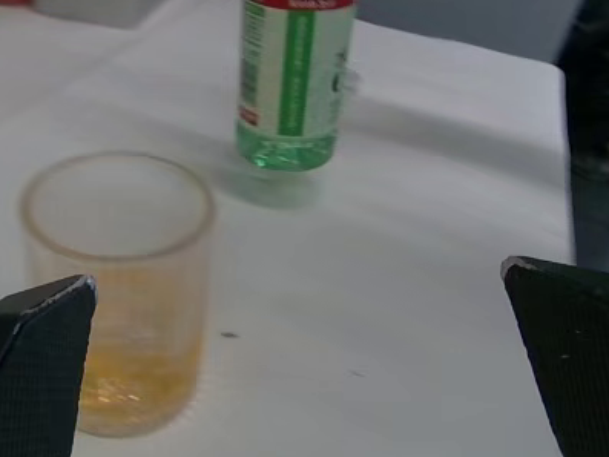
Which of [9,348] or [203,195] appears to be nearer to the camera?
[9,348]

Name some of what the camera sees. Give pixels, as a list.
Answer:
- little yellow liquid (125, 385)

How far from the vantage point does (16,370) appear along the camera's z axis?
67mm

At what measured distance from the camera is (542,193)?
1.457 feet

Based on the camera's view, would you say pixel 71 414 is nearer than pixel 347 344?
Yes

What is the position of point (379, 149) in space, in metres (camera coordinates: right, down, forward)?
(0.055, -0.059, 0.460)

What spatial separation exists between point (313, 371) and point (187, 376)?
0.211 feet

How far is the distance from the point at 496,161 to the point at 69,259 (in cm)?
37.2

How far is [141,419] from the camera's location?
233 mm

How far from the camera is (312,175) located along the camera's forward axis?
0.418 metres

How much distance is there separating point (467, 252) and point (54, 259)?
26.0 centimetres

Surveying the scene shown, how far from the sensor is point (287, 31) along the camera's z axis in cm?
32.5

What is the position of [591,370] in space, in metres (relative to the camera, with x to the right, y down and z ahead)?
(0.037, 0.018, 0.081)

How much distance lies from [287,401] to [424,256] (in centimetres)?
13.9

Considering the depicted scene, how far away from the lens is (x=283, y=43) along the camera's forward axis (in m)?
0.328

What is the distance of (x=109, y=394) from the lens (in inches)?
8.58

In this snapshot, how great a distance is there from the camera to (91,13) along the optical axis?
56.1 centimetres

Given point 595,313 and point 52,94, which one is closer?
point 595,313
